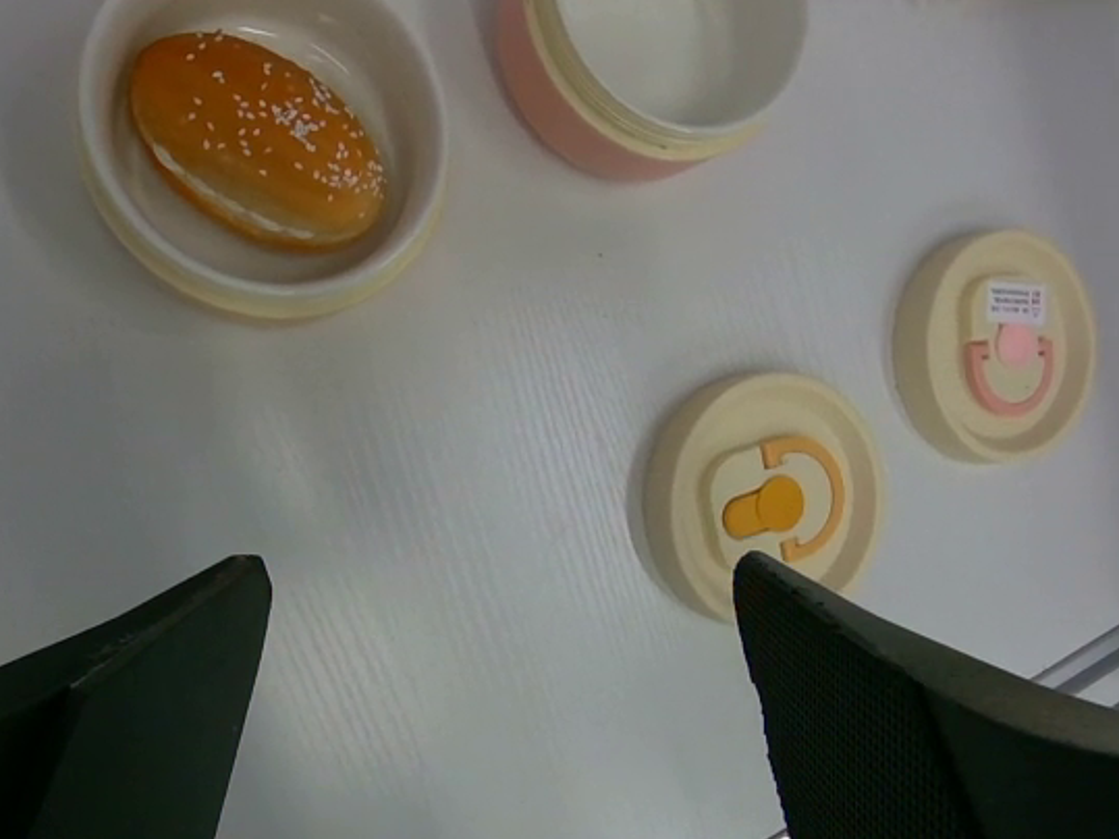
(1) Width across the sesame bun seen at 243,131, please.
Solution: 5.4 centimetres.
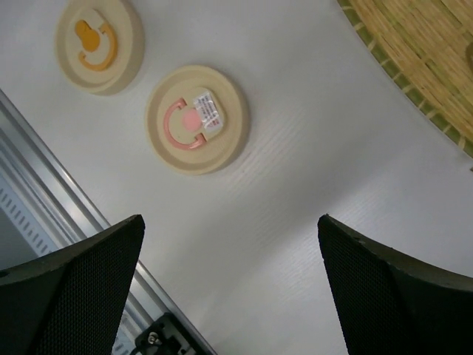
(2) Width across the cream round lid seen at 197,121, please.
Solution: 11.6 centimetres.
